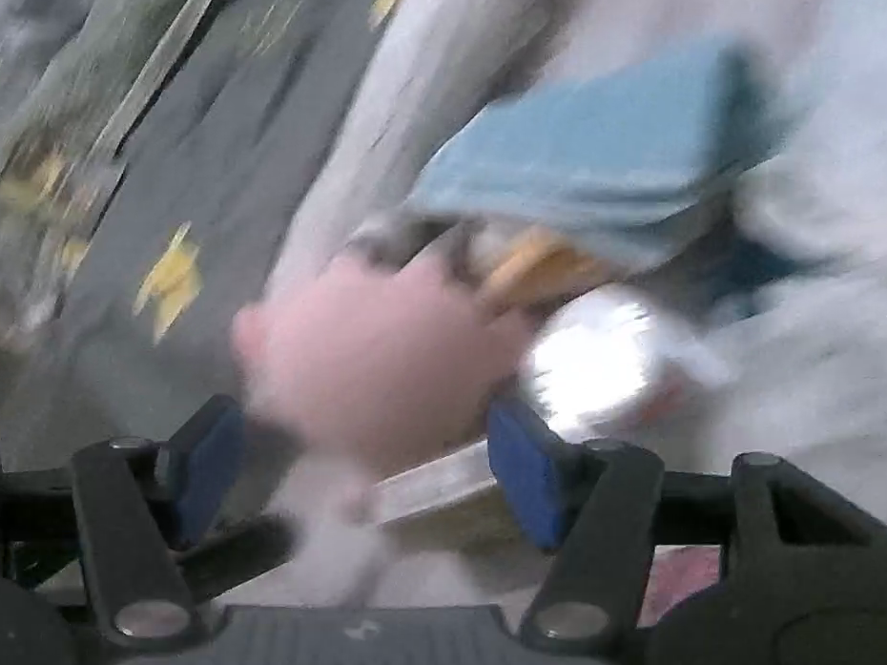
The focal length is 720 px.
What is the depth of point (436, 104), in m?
0.384
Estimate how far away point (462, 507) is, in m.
0.259
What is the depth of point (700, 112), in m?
0.246
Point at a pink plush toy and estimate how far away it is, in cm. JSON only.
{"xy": [381, 366], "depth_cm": 29.1}
